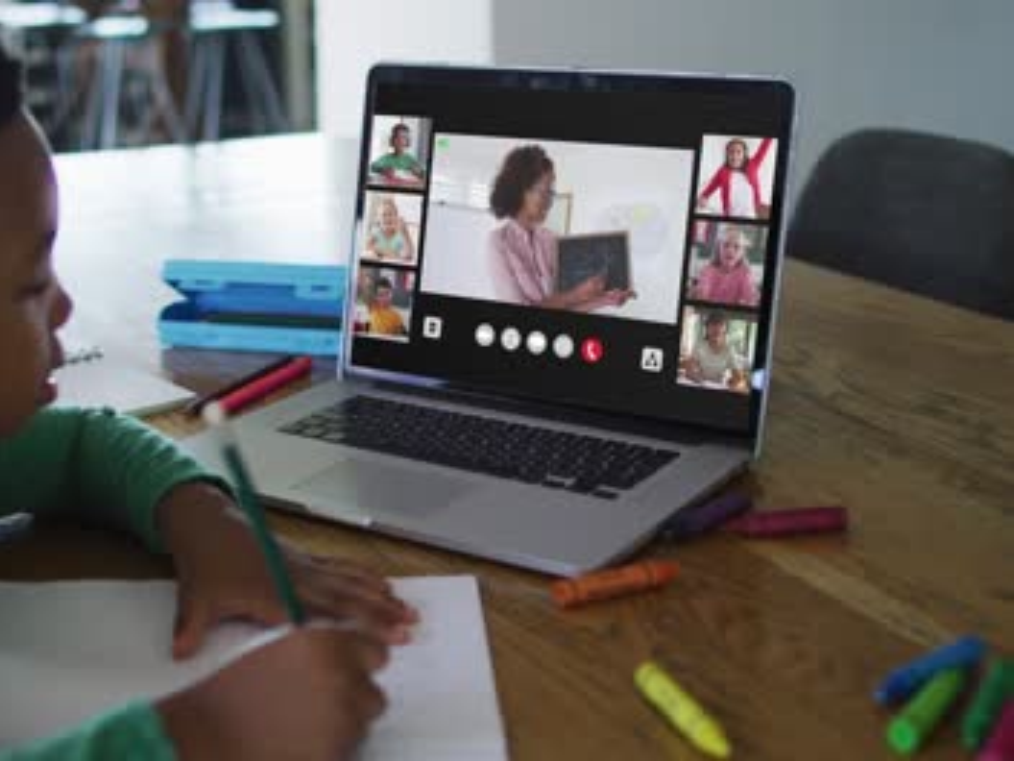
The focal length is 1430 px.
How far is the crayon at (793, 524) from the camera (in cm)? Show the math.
Edges: (724, 527), (848, 517)
Physical size ≈ 7.6 cm
Size in the image = sqrt((848 - 724)^2 + (527 - 517)^2) = 124 px
Distance from the camera = focal length * physical size / size in the image = 1430 * 7.6 / 124 = 87.6 cm
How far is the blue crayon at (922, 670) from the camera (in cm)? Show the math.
Edges: (872, 696), (985, 643)
Physical size ≈ 6.0 cm
Size in the image = sqrt((985 - 872)^2 + (696 - 643)^2) = 125 px
Distance from the camera = focal length * physical size / size in the image = 1430 * 6.0 / 125 = 68.6 cm
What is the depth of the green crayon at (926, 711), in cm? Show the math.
Edges: (960, 667), (894, 751)
Physical size ≈ 4.9 cm
Size in the image = sqrt((960 - 894)^2 + (751 - 667)^2) = 107 px
Distance from the camera = focal length * physical size / size in the image = 1430 * 4.9 / 107 = 65.5 cm
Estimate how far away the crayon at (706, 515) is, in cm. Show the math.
Edges: (661, 536), (751, 496)
Physical size ≈ 6.0 cm
Size in the image = sqrt((751 - 661)^2 + (536 - 496)^2) = 98 px
Distance from the camera = focal length * physical size / size in the image = 1430 * 6.0 / 98 = 87.6 cm
